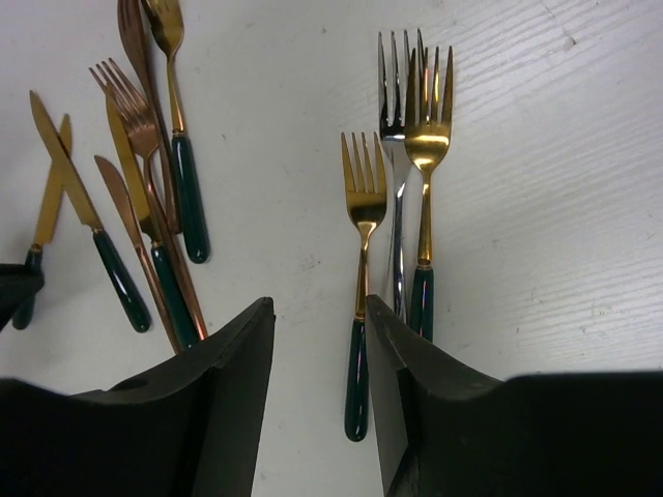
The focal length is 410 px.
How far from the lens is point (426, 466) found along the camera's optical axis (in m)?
0.06

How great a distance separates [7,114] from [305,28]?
0.842 feet

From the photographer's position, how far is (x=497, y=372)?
0.23 meters

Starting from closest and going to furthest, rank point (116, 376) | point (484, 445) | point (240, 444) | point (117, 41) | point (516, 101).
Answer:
1. point (484, 445)
2. point (240, 444)
3. point (516, 101)
4. point (117, 41)
5. point (116, 376)

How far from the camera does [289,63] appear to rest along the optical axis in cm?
23.3

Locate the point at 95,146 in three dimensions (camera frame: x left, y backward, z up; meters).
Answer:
(0.172, -0.294, 0.076)

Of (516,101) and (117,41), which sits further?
(117,41)

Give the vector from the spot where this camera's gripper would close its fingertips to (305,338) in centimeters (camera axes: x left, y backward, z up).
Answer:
(1.3, -11.9, -3.7)

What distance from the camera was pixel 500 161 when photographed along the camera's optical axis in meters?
0.21

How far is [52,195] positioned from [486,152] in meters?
0.32

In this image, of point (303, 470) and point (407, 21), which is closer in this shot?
point (407, 21)

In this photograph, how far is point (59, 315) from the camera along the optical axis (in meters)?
0.35

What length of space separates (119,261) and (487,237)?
0.848 feet

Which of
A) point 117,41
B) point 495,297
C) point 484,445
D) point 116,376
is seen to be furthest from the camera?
point 116,376

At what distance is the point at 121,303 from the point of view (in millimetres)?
318

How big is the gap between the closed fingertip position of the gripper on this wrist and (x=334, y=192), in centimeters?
10.6

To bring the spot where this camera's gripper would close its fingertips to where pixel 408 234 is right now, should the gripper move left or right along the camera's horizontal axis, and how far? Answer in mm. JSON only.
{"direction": "right", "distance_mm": 47}

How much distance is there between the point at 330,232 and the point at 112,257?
175mm

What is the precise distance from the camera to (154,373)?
8.2 centimetres

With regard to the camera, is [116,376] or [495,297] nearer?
[495,297]

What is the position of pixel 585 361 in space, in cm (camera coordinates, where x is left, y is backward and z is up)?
(-13.3, -21.3, -5.8)

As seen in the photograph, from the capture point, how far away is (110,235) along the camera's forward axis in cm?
30.7

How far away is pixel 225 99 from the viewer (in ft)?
0.82

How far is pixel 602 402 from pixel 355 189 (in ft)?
0.68

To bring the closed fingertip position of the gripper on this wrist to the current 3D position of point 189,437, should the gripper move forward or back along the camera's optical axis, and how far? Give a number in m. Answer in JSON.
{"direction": "back", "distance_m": 0.087}

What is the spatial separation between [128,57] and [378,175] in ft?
0.60

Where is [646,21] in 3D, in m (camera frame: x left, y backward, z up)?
(-0.136, -0.176, 0.100)
